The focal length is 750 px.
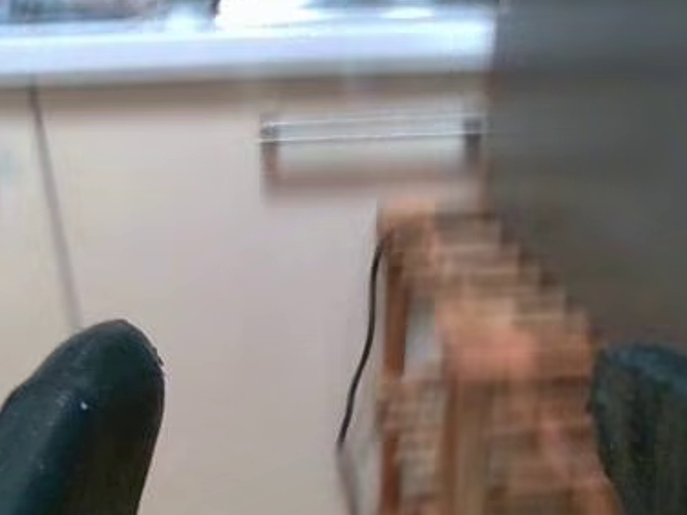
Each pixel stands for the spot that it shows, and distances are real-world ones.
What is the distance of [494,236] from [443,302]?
133 mm

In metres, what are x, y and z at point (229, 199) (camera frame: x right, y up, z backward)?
(-0.104, 0.052, -0.678)

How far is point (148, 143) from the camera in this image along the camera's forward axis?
0.65 metres

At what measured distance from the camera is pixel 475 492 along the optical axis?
1.640 ft

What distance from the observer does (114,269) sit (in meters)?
0.69

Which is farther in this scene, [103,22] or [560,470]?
[103,22]

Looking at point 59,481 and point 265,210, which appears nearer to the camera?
point 59,481

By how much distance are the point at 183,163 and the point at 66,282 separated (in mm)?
161

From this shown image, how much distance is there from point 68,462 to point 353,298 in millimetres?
674

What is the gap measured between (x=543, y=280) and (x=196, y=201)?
316 millimetres

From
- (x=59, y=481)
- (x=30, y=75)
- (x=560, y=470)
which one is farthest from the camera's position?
(x=30, y=75)

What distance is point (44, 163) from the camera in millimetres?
643

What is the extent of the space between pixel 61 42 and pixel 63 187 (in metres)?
0.12

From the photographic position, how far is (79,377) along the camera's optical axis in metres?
0.08

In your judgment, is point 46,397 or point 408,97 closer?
point 46,397

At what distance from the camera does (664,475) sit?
0.271 feet

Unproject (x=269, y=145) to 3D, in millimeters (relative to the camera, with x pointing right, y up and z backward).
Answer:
(-66, 99, -662)

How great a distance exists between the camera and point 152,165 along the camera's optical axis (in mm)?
657

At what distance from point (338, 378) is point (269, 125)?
0.915ft

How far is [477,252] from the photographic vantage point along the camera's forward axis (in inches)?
24.22

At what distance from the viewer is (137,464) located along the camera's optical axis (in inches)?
3.44

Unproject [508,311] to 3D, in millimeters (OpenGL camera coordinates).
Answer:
(112, -37, -508)

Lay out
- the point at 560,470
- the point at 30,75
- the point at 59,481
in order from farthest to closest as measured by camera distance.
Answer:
the point at 30,75 → the point at 560,470 → the point at 59,481
